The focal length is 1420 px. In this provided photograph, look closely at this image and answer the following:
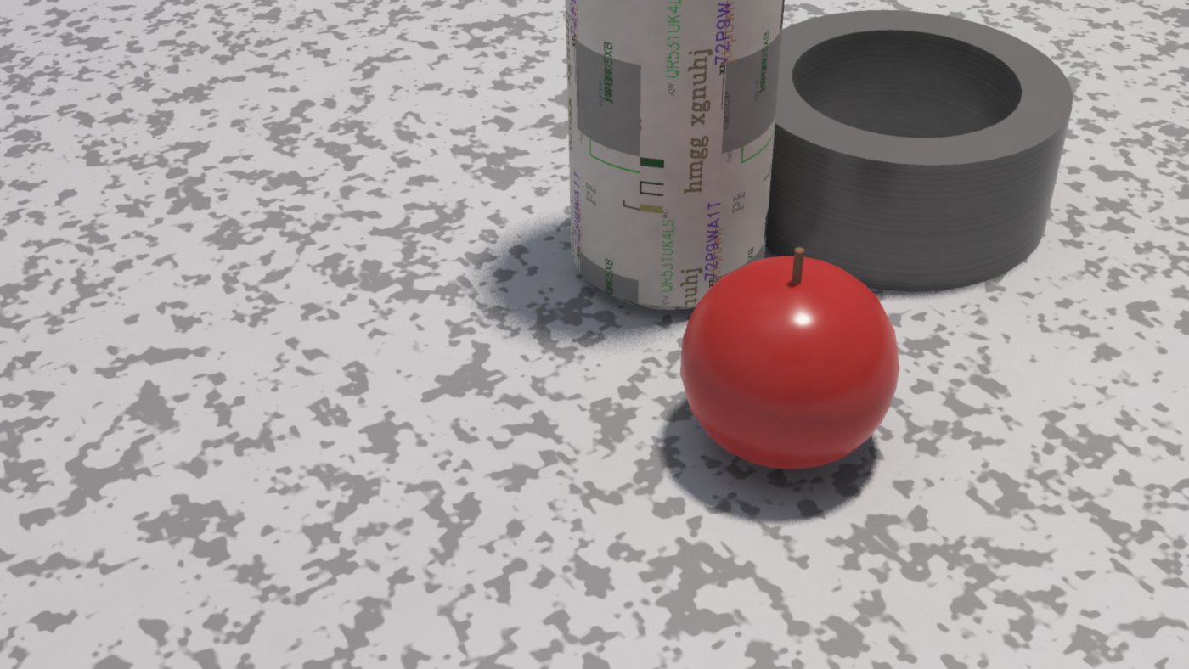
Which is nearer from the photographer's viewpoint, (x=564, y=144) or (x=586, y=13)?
(x=586, y=13)

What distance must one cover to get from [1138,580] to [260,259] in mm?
293

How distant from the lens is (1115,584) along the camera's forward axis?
36.4 cm

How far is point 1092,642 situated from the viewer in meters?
0.349

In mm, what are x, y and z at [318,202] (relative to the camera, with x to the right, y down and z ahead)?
(-99, -47, 510)

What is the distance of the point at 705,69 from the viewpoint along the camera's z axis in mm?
399

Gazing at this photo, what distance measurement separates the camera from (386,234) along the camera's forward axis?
1.617 feet

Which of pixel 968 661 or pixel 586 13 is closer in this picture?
pixel 968 661

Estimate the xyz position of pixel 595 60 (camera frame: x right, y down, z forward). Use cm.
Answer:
(0.0, -7.9, 40.7)

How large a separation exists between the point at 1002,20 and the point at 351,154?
0.291 meters

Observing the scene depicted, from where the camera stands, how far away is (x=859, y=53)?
0.511m

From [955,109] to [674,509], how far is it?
0.697ft

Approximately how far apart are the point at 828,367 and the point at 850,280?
1.22 inches

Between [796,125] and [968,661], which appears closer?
[968,661]

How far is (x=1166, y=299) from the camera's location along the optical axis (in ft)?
1.507

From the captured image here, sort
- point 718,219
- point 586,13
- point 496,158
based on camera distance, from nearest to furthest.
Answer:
point 586,13 → point 718,219 → point 496,158

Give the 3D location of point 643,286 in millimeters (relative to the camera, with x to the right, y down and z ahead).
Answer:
(15, -15, 446)

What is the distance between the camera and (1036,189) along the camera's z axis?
45.8 centimetres

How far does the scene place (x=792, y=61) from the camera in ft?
1.602

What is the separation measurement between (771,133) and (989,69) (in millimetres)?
108

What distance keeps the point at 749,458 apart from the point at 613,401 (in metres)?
0.054

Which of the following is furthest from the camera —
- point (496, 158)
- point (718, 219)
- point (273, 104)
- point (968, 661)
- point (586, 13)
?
point (273, 104)

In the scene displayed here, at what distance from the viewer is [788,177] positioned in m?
0.460
